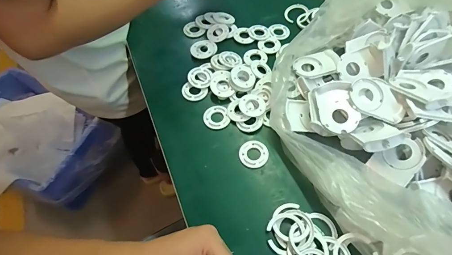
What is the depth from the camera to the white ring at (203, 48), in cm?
55.9
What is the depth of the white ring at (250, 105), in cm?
47.6
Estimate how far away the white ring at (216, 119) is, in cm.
47.6
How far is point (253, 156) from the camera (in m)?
0.440
